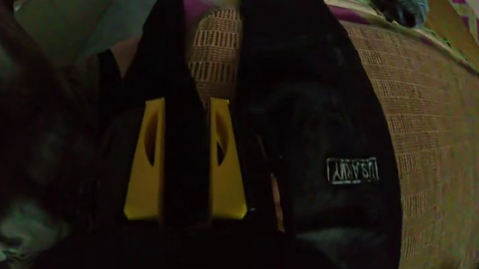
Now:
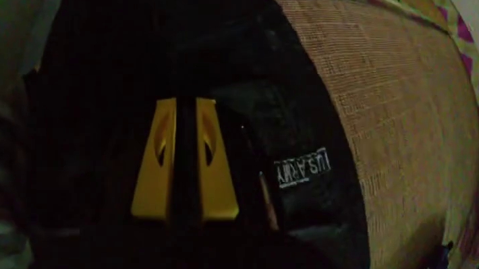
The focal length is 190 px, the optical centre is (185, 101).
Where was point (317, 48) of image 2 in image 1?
[374, 72]
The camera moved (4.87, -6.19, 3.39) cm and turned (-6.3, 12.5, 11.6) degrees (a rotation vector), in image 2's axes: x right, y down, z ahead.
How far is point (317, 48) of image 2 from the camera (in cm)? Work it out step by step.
Same point in image 1: (374, 72)
Lens distortion: too large to triangulate
Depth ≈ 29.2 cm
